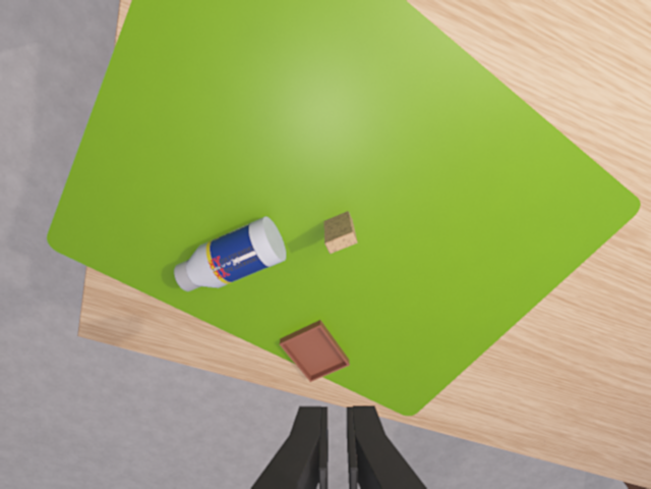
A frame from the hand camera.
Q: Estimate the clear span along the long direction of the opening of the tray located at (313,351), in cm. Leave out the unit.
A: 6.8
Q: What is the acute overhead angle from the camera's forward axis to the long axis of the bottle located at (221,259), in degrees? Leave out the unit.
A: 67
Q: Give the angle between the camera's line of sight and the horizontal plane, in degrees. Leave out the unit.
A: 63
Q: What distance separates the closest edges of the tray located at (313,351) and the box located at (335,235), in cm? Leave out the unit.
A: 11.7
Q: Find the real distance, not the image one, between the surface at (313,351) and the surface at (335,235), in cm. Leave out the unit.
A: 18.6
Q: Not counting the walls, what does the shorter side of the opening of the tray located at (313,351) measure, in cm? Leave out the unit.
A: 5.2
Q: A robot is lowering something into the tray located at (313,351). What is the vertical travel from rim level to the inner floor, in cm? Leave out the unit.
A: 0.8
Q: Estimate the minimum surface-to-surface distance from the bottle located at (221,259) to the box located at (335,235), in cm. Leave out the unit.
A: 4.8
